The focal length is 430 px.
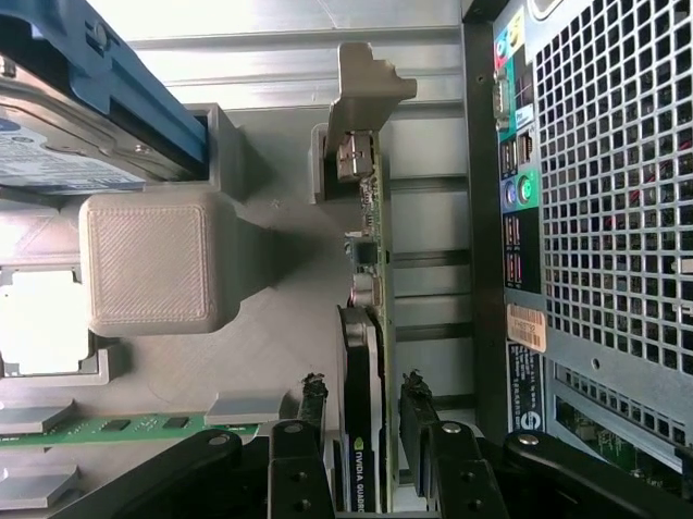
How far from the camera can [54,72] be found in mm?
87

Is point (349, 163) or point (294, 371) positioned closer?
point (349, 163)

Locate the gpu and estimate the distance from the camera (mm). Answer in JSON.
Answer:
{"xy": [369, 255], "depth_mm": 152}

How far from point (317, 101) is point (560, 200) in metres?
0.13

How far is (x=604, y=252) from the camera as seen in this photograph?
0.447 feet

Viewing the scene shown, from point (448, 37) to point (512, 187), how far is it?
0.308 ft

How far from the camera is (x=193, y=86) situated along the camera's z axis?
226 millimetres

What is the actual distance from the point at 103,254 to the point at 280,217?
0.14 meters

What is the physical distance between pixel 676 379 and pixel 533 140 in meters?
0.11

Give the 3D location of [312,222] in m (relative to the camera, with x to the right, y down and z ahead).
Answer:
(-0.018, -0.019, 0.225)

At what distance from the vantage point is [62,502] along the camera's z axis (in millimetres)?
207

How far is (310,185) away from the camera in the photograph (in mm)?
224

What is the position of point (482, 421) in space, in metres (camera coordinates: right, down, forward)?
(0.070, 0.084, 0.220)

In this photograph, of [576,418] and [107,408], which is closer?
[576,418]

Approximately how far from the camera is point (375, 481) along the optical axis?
152 millimetres

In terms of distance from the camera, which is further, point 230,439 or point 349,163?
point 349,163

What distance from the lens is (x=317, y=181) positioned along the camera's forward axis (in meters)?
0.19

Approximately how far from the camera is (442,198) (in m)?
0.23
